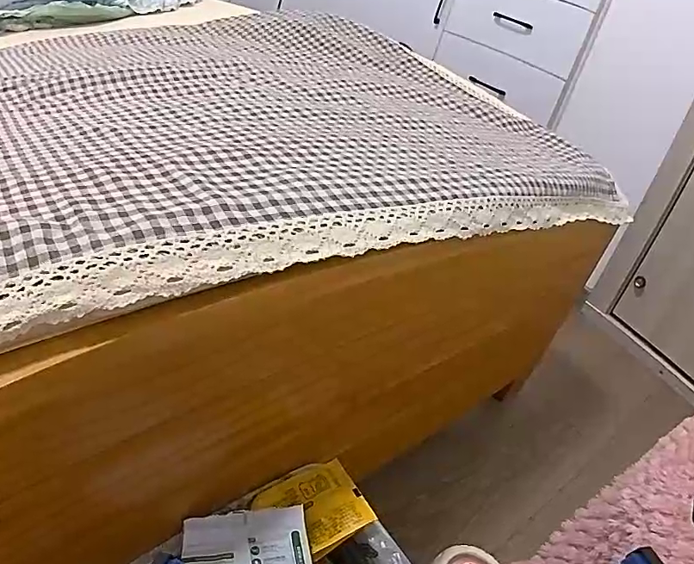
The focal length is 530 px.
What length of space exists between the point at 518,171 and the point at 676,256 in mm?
751

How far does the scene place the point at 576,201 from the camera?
0.60 metres

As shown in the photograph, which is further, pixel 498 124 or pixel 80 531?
pixel 498 124

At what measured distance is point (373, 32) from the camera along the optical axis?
3.101 feet

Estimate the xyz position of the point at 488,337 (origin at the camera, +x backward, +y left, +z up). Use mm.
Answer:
(-627, -171, -64)

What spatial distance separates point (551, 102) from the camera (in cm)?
123.1

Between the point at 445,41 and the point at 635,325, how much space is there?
0.94 metres

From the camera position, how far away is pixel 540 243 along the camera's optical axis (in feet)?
1.84

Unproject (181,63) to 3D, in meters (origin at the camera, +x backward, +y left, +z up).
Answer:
(-0.675, 0.231, 0.315)

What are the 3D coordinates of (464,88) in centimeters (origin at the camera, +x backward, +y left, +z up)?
(-85.8, -18.9, 34.1)

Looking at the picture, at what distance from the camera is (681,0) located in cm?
90.0

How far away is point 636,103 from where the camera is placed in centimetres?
105.7

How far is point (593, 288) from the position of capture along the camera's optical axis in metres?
1.23

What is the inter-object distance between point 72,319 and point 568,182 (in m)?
0.54

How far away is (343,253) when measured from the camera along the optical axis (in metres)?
0.36

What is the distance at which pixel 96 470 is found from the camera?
0.968 ft

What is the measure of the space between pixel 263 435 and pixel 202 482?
0.204 ft

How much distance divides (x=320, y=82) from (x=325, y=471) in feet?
1.66

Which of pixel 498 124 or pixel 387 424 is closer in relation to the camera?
pixel 387 424

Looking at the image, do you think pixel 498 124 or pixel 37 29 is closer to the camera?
pixel 498 124

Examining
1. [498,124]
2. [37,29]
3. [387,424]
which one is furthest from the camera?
[37,29]

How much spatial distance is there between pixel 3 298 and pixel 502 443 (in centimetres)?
76.7

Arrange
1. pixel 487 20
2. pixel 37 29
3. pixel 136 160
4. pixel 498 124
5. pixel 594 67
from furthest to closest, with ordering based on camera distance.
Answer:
pixel 487 20, pixel 594 67, pixel 37 29, pixel 498 124, pixel 136 160
